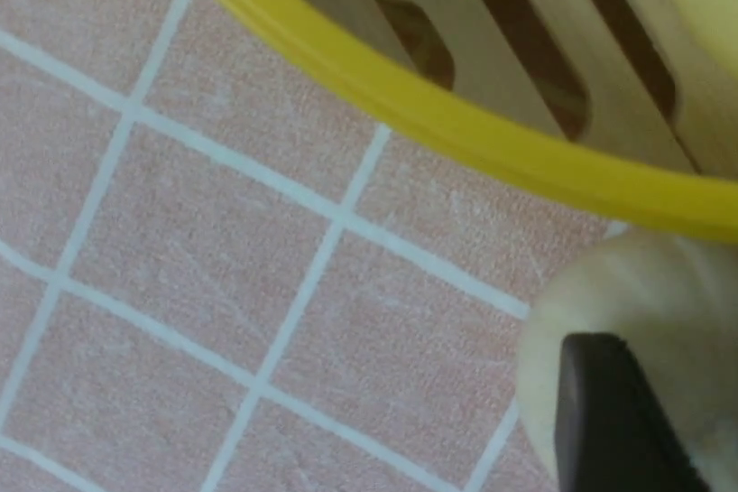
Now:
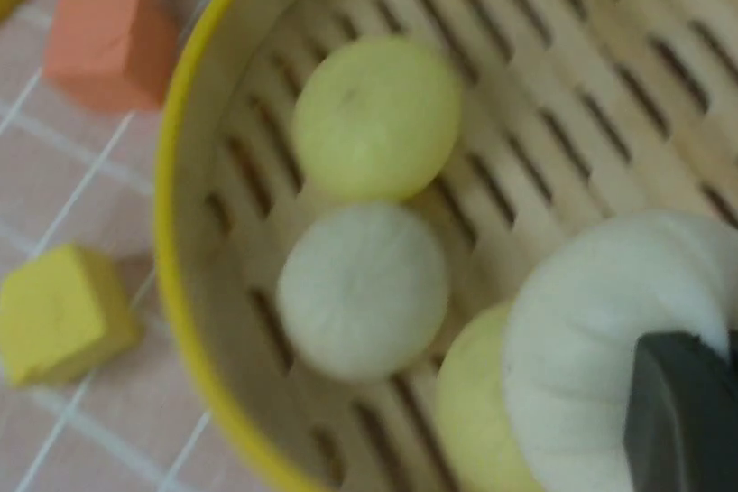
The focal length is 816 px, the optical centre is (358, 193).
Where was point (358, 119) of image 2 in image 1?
out of view
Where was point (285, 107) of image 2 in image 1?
out of view
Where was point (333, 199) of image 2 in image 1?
out of view
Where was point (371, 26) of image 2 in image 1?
out of view
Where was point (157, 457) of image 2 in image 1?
[108, 69]
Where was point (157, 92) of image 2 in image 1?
out of view
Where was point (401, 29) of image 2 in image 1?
out of view
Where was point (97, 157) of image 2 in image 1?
out of view
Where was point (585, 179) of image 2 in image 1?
out of view
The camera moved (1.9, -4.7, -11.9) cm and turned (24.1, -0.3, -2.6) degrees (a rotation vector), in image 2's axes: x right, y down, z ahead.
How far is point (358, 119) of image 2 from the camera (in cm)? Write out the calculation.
In image 1: out of view, so can't triangulate
Estimated depth: about 25.1 cm
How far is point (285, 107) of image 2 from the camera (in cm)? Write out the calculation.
In image 1: out of view, so can't triangulate
Estimated depth: about 29.6 cm
